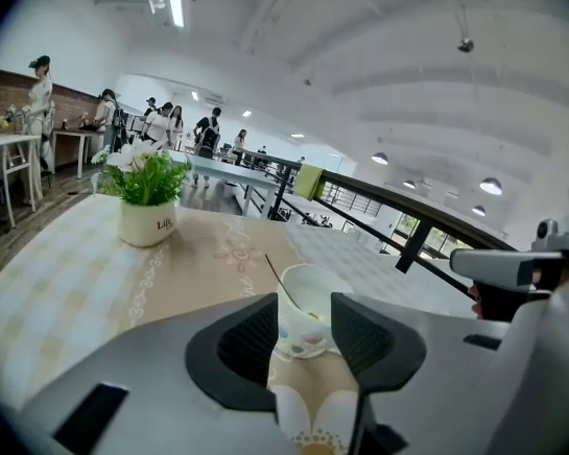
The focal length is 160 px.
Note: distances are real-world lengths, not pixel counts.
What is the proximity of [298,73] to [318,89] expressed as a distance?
0.537 meters

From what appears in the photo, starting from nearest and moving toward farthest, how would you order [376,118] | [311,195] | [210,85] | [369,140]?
[311,195] < [210,85] < [376,118] < [369,140]

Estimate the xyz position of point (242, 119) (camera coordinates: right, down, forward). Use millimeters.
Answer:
(-1031, -2530, 3229)

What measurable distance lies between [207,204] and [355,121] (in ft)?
11.427

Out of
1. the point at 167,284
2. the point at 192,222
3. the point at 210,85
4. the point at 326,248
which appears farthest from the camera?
the point at 210,85

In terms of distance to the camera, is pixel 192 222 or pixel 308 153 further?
pixel 308 153

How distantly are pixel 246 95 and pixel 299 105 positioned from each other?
1.020 metres

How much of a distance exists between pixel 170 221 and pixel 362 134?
4.145 m

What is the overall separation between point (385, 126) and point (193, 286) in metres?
3.905

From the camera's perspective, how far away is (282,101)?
2.454m

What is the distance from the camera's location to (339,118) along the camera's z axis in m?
2.862

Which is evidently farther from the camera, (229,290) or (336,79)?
(336,79)

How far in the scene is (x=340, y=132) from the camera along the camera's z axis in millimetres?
3032

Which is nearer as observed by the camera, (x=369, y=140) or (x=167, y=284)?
(x=167, y=284)

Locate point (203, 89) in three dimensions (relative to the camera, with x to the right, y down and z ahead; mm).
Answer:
(-1376, -2205, 1905)

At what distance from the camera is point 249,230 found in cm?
31.8

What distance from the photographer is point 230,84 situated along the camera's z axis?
78.09 inches

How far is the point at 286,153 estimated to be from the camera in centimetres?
375.3

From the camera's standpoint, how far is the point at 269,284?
20.2 centimetres

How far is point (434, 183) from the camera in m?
2.829

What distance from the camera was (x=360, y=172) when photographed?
11.256 ft

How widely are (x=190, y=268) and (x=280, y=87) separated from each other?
10.940 feet

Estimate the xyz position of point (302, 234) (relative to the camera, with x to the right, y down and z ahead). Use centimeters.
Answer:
(4.5, 1.8, 40.2)
